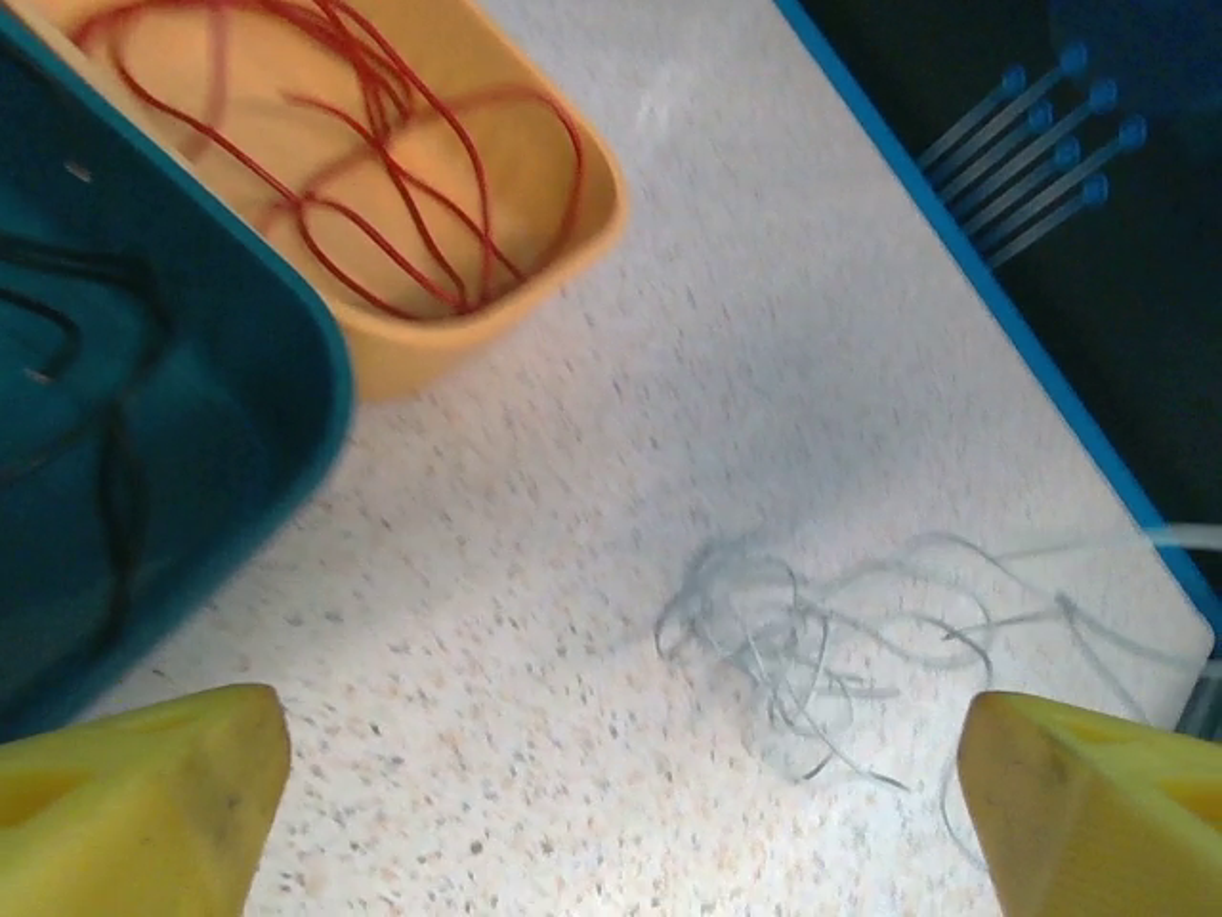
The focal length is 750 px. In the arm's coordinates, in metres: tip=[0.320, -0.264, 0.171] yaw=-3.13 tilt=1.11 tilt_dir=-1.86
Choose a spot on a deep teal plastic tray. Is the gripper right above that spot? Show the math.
Deep teal plastic tray: pixel (239, 415)
Spot straight below the gripper: (332, 831)
Gap right in the picture ≈ -0.057 m
Gap up in the picture ≈ 0.119 m
Picture right, in the arm's axes = (cos(yaw), sin(yaw)) = (cos(-3.13), sin(-3.13)) = (-1.000, -0.012)
Picture up, in the arm's axes = (-sin(yaw), cos(yaw)) = (0.012, -1.000)
Move = gap right × picture right + gap up × picture up = -0.057 × (-1.000, -0.012) + 0.119 × (0.012, -1.000) = (0.058, -0.118) m
New position = tip + move = (0.320, -0.264) + (0.058, -0.118) = (0.378, -0.382) m
Length of the move = √(0.058² + (-0.118)²) = 0.131 m
Lined up (within 0.02 m)? 0.131 ≥ 0.02, so no
